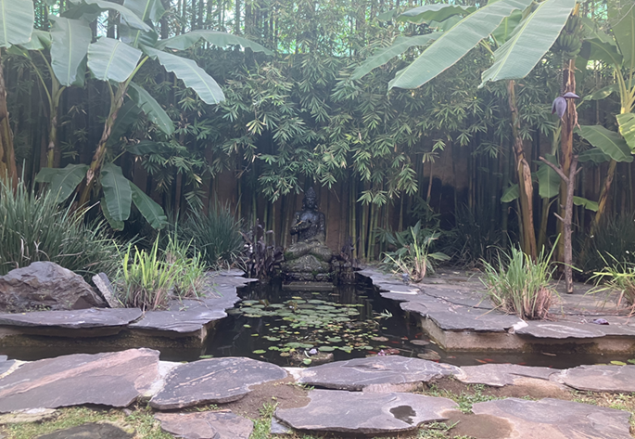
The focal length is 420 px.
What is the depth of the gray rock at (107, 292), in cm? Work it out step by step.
Endpoints: (96, 274), (119, 307)
Physical size ≈ 32.6 cm
Apparent size = √((119 - 96)² + (307 - 274)²) = 40 px
Depth = focal length × physical size / apparent size = 420 × 32.6 / 40 = 342.3 cm
